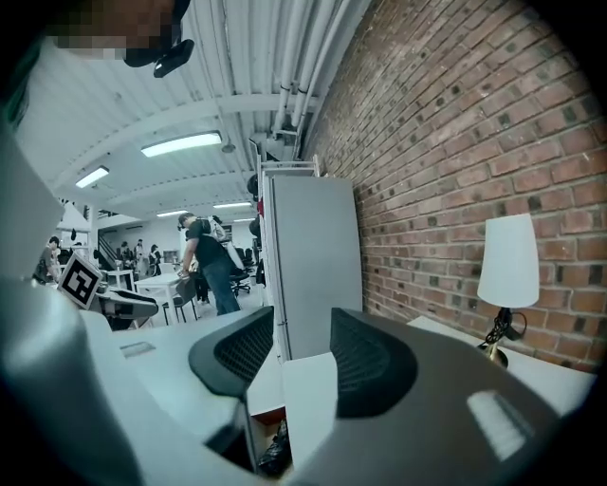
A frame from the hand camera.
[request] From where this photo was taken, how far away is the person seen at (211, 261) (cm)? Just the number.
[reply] 150.1
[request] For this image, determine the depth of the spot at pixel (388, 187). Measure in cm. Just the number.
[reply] 63.5
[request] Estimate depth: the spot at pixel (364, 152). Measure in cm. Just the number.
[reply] 75.8
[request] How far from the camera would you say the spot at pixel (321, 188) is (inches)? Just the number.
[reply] 31.5
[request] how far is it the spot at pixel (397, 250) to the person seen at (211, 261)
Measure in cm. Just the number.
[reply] 175.9
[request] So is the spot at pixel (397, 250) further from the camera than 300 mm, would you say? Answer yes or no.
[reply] yes
